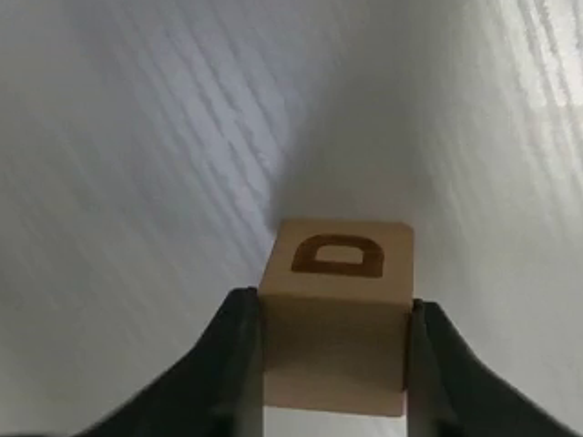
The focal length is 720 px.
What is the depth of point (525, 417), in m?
0.09
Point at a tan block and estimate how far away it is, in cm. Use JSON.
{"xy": [337, 281], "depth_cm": 13.6}
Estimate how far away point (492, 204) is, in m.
0.16
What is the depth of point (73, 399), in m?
0.19
